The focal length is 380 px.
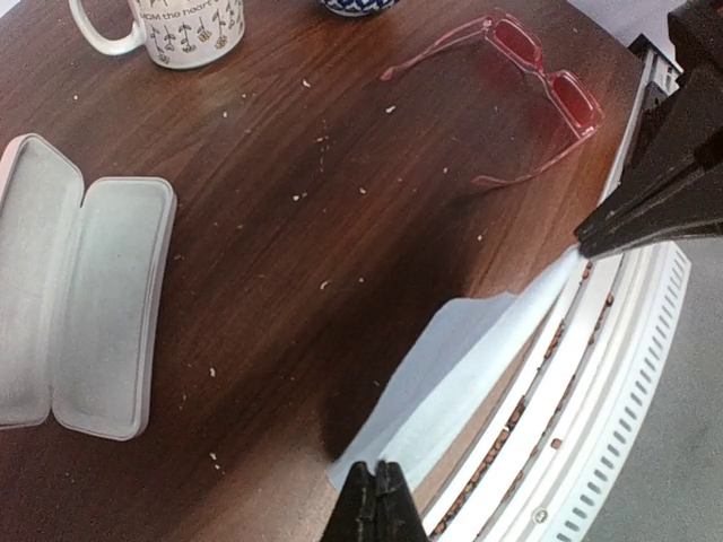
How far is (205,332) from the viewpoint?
0.696ft

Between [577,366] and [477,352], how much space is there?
0.609ft

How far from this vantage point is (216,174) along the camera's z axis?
23.6 centimetres

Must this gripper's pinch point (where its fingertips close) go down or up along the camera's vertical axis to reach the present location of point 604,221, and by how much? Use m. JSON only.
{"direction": "up", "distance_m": 0.074}

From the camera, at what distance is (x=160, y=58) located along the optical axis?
233 mm

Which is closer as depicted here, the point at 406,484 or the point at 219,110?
the point at 406,484

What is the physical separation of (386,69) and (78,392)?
32.9 centimetres

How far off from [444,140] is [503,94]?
0.290ft

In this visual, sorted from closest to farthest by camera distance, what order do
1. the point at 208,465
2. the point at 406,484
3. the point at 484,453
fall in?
the point at 406,484
the point at 208,465
the point at 484,453

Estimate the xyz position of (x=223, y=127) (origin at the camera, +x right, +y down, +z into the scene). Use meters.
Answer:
(-0.107, -0.112, 0.246)

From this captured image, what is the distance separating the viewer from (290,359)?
0.217 meters

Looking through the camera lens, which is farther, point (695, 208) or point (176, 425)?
point (176, 425)

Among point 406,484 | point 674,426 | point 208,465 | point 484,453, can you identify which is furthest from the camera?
point 674,426

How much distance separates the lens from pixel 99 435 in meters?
0.173

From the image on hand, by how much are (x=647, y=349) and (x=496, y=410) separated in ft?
0.508

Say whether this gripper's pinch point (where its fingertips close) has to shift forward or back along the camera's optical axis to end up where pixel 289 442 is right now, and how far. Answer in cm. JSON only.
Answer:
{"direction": "forward", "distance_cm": 11.2}

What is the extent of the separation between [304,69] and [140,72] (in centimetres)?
14.3

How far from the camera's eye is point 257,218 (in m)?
0.234

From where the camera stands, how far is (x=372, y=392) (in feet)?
0.722

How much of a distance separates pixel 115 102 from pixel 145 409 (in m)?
0.238

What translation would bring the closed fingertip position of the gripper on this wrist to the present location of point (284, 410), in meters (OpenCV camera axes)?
(-0.052, 0.021, 0.116)

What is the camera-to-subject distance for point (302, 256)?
9.17 inches

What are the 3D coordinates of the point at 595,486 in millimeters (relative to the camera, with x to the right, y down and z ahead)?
(168, 152, 223)

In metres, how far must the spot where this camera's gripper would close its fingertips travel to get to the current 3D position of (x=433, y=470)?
0.141

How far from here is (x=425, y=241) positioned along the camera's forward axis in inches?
9.77

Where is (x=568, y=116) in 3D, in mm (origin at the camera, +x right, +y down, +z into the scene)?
(184, -154, 300)

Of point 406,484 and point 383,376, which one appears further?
point 383,376
